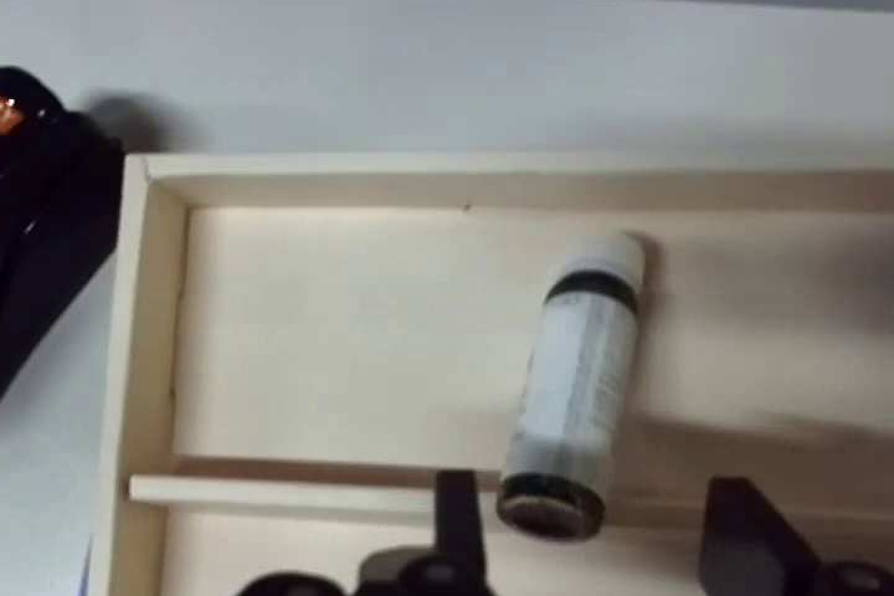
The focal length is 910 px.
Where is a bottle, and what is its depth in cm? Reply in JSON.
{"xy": [579, 369], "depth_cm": 21.7}
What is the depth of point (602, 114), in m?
0.257
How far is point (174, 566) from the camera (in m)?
0.256
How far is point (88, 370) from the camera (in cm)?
27.1
